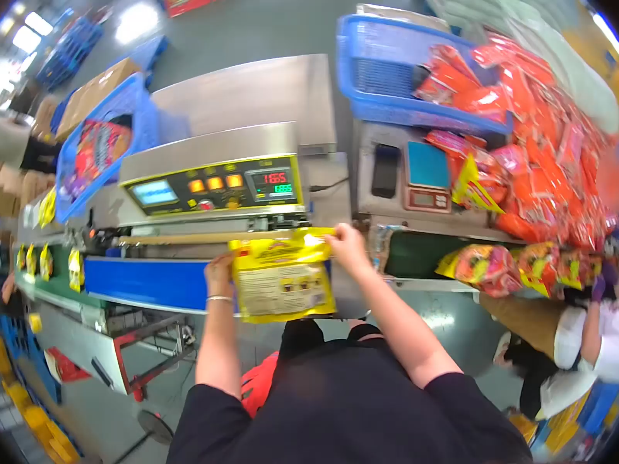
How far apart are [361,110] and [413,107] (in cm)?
15.4

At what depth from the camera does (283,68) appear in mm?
1046

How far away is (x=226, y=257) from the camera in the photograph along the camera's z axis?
0.543m

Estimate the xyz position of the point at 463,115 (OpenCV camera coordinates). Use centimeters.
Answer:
(46.9, -35.8, 55.0)

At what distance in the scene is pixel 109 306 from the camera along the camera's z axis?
2.500ft

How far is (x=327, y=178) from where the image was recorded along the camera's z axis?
73.3 centimetres

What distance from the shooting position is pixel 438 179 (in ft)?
2.159

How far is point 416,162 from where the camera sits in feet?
2.205

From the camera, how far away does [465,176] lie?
0.521 meters

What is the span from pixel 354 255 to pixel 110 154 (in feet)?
2.701

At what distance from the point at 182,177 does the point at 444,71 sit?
824 mm

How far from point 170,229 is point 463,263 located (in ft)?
2.437

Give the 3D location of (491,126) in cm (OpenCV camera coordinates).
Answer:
(58.4, -34.1, 54.0)

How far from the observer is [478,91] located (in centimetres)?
52.4

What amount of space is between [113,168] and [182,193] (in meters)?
0.379

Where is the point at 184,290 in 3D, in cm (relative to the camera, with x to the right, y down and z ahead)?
(-53.9, 25.1, 90.0)

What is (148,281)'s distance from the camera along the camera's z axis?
86.7 centimetres
